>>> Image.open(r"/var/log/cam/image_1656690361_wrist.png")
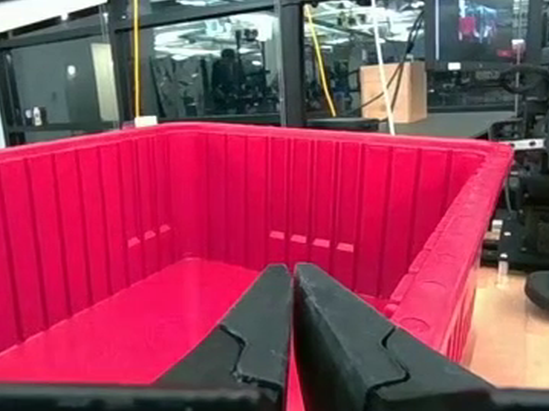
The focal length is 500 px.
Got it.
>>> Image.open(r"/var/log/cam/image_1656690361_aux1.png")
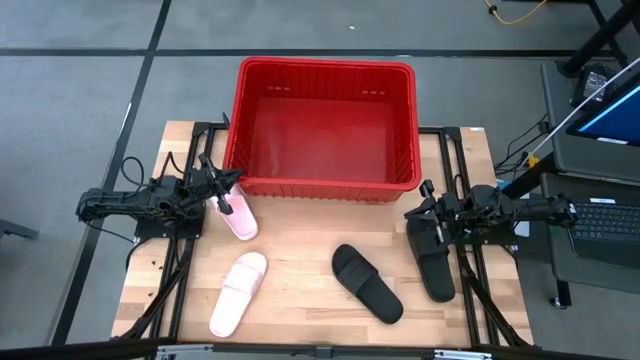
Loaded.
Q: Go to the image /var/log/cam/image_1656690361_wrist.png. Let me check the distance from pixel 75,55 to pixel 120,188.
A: About 4.51 m.
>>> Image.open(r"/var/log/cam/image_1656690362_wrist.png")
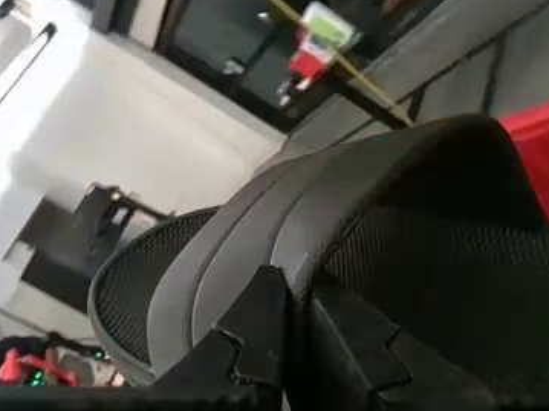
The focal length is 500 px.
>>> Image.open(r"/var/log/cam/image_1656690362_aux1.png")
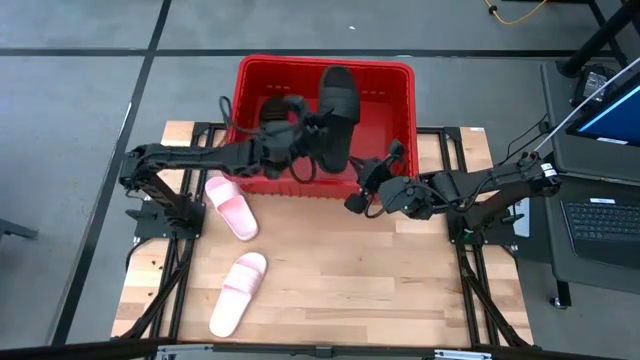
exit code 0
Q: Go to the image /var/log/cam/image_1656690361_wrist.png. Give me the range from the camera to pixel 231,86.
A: Estimated at 4.40 m.
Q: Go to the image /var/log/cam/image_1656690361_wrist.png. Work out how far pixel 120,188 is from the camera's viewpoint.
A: Roughly 0.61 m.
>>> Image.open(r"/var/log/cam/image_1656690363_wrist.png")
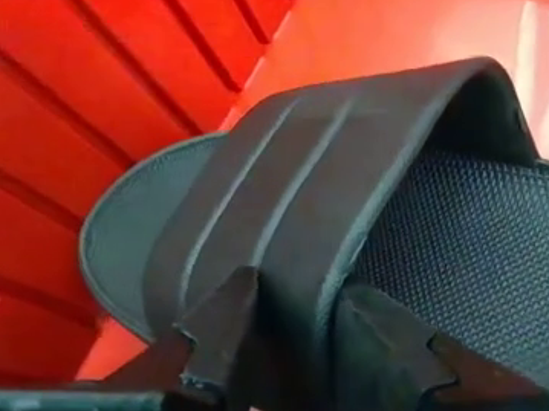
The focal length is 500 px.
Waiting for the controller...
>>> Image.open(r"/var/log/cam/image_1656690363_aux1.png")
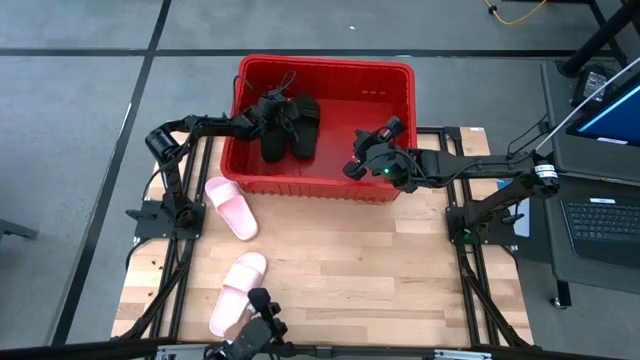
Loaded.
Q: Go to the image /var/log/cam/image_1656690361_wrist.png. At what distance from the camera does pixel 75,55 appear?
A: The camera is 4.56 m from pixel 75,55.
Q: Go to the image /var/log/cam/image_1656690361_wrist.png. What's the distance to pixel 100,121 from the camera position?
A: Somewhere near 4.68 m.
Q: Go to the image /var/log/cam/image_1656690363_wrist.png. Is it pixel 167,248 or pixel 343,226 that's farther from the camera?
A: I'd go with pixel 167,248.
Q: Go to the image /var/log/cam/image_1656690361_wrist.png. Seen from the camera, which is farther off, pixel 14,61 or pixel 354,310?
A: Pixel 14,61 lies farther out.
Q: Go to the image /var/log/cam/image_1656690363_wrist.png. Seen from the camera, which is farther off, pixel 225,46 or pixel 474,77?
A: Pixel 225,46 is the more distant one.
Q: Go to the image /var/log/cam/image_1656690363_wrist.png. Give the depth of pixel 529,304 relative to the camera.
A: Pixel 529,304 sits about 0.13 m away.
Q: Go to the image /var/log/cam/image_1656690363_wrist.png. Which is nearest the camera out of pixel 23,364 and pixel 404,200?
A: Pixel 404,200, by the look of it.
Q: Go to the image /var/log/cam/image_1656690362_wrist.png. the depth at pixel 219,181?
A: I'd estimate 4.83 m.
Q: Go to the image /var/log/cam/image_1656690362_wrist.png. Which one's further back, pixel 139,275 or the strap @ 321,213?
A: It would be pixel 139,275.
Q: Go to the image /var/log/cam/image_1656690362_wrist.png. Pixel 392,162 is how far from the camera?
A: It's about 0.12 m away.
